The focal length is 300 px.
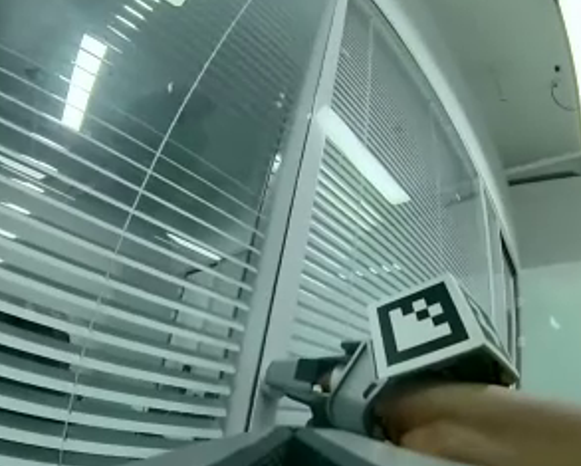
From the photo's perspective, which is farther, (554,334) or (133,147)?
(554,334)

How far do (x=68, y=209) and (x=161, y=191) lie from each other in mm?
92

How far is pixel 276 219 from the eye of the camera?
373mm

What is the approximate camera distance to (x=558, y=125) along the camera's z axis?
2211 mm

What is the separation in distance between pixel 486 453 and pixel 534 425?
2.9 centimetres

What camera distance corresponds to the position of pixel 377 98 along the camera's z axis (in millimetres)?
738

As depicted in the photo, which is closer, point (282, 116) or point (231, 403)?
point (231, 403)

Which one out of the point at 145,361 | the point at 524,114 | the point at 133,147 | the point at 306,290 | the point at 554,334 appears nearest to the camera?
the point at 145,361

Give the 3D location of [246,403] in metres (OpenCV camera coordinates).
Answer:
(-0.045, 0.170, 0.268)

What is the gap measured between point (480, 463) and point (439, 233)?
2.646ft

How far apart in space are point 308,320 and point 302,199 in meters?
0.158

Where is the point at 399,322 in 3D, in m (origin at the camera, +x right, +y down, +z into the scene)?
(0.071, 0.057, 0.181)

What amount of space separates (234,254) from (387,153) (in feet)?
1.656

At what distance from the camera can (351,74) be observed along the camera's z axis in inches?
26.23

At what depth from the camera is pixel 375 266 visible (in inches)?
20.78

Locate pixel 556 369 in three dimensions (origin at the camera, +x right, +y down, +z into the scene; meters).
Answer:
(2.075, 0.976, 1.684)

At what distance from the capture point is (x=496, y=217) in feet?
5.517

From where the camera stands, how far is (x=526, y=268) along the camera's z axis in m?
2.333

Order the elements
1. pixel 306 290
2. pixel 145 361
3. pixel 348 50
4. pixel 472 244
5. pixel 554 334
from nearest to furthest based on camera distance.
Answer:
1. pixel 145 361
2. pixel 306 290
3. pixel 348 50
4. pixel 472 244
5. pixel 554 334

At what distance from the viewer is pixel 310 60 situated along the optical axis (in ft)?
1.765

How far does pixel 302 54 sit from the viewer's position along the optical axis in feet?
1.729

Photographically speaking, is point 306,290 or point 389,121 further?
point 389,121

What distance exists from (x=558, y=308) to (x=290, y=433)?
114.84 inches
